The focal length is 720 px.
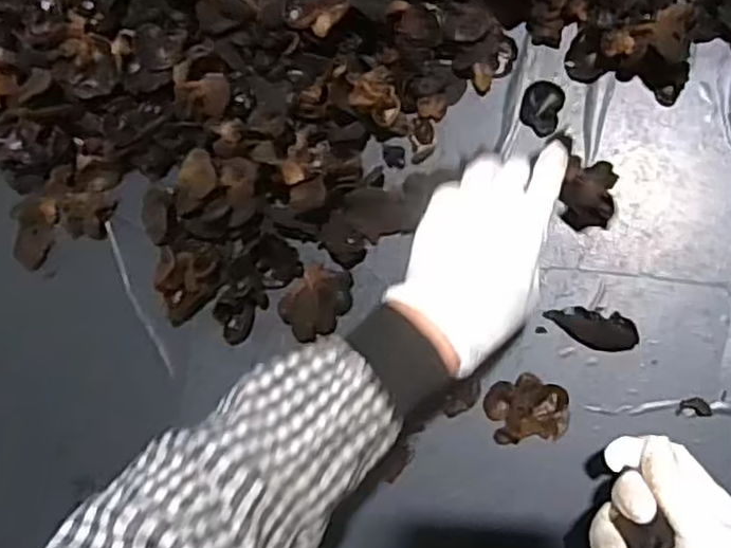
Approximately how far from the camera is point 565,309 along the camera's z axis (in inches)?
19.18

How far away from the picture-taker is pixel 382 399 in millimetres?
377

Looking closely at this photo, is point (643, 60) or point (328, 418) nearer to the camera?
point (328, 418)

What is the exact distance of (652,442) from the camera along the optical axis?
1.334ft

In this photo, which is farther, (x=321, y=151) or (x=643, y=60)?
(x=321, y=151)

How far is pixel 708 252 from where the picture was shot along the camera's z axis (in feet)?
1.543

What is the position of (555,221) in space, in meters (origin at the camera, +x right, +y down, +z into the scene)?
(0.138, -0.037, 0.497)

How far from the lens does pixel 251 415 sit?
0.375 metres

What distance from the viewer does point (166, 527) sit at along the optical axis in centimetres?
35.5

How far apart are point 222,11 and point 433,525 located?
39.4 cm

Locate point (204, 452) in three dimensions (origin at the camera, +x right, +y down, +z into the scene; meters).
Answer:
(-0.073, 0.085, 0.361)

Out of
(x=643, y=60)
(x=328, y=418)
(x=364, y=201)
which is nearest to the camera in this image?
(x=328, y=418)

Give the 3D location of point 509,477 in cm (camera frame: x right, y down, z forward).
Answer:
(10.4, 14.2, 49.9)

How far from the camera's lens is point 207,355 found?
1.804ft

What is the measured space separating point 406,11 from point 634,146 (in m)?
0.187

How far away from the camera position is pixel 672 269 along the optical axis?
1.567ft

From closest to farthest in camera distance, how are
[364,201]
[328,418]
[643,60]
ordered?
1. [328,418]
2. [643,60]
3. [364,201]

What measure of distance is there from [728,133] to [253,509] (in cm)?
38.6

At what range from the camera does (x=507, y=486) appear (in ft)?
1.639

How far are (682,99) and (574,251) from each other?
0.132 m

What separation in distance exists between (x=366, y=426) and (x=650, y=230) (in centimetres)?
25.0

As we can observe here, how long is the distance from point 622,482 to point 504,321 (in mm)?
117
